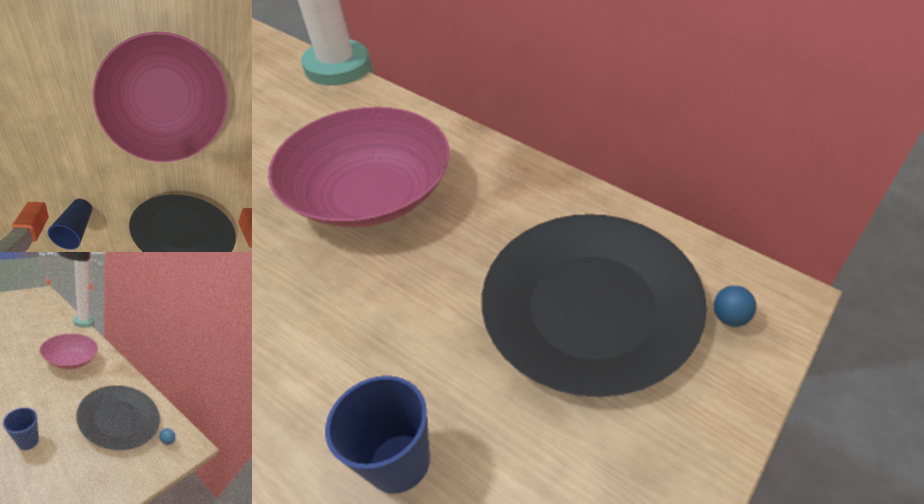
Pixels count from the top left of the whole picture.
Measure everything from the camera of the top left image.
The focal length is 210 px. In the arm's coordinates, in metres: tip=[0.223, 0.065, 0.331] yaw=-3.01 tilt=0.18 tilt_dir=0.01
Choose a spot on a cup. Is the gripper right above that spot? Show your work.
Cup: pixel (72, 222)
Where the gripper would land: (174, 92)
Error right in the image ~ -0.170 m
Error up in the image ~ -0.253 m
Image right, in the arm's axes = (cos(yaw), sin(yaw)) = (cos(-3.01), sin(-3.01)) = (-0.991, -0.131)
Image up, in the arm's axes = (-sin(yaw), cos(yaw)) = (0.131, -0.991)
Move = error right * image right + error up * image up = -0.170 * (-0.991, -0.131) + (-0.253) * (0.131, -0.991) = (0.135, 0.273) m
Goal = tip + move = (0.223, 0.065) + (0.135, 0.273) = (0.358, 0.338) m
Distance to move = sqrt(0.135**2 + 0.273**2) = 0.305 m
Lined up (within 0.02 m)? 0.305 >= 0.02, so no
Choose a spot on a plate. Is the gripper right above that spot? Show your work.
Plate: pixel (181, 225)
Where the gripper would land: (174, 92)
Error right in the image ~ 0.037 m
Error up in the image ~ -0.284 m
Image right, in the arm's axes = (cos(yaw), sin(yaw)) = (cos(-3.01), sin(-3.01)) = (-0.991, -0.131)
Image up, in the arm's axes = (-sin(yaw), cos(yaw)) = (0.131, -0.991)
Move = error right * image right + error up * image up = 0.037 * (-0.991, -0.131) + (-0.284) * (0.131, -0.991) = (-0.074, 0.277) m
Goal = tip + move = (0.223, 0.065) + (-0.074, 0.277) = (0.149, 0.342) m
Distance to move = sqrt((-0.074)**2 + 0.277**2) = 0.287 m
Lined up (within 0.02 m)? 0.287 >= 0.02, so no
